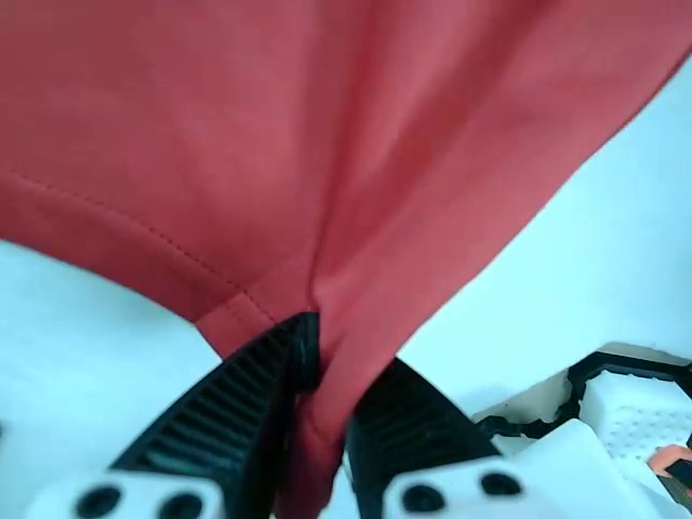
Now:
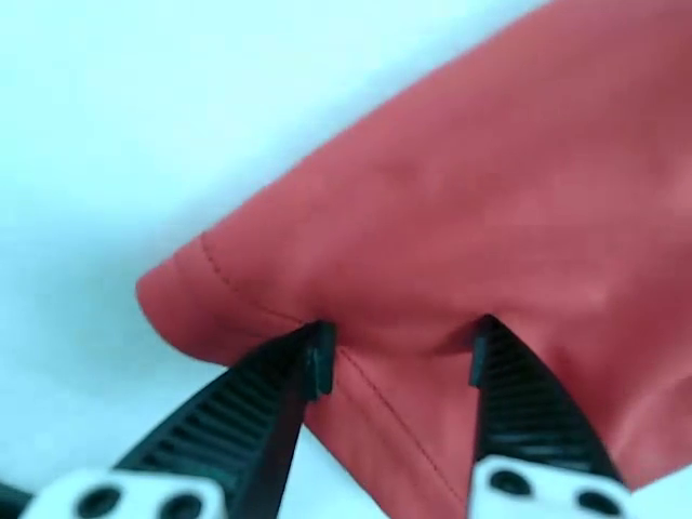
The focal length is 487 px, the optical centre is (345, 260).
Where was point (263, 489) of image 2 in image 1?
on the gripper
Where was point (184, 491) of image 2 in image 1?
on the gripper
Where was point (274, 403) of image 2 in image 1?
on the gripper
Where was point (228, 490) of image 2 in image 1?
on the gripper
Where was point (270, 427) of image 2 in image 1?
on the gripper
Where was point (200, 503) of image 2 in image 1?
on the gripper
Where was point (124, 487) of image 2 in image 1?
on the gripper
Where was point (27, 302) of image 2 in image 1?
out of view
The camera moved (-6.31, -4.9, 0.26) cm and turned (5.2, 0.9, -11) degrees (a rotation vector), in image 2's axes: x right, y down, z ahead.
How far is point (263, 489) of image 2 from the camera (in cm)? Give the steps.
Same point in image 1: it moves with the camera, so can't triangulate
Estimated depth ≈ 8.8 cm
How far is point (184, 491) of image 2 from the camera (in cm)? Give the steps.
Same point in image 1: it moves with the camera, so can't triangulate
Estimated depth ≈ 7.3 cm
